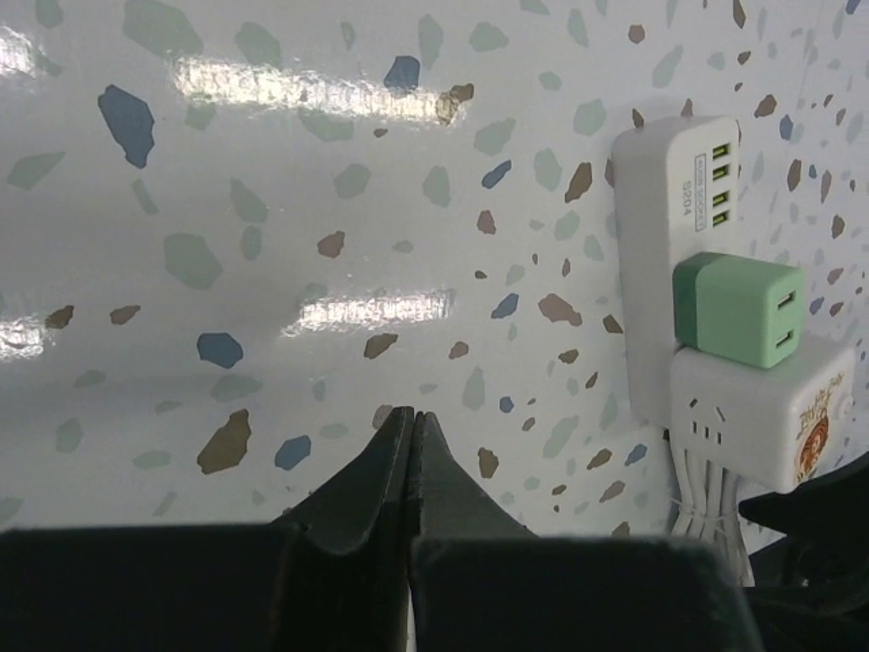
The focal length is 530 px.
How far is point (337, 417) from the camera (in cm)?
21.1
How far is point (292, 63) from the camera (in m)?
0.167
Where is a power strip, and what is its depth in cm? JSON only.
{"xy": [674, 163], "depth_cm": 22.2}
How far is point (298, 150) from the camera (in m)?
0.175
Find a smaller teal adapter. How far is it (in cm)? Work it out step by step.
Position in the image: (740, 306)
Edge pixels: (726, 358), (746, 258)
Span in the image = √((746 - 726)² + (358 - 258)²) = 102 px
Actual span ≈ 4.4 cm
Distance from the camera = focal length × actual span / span in the image = 530 × 4.4 / 102 = 22.9 cm
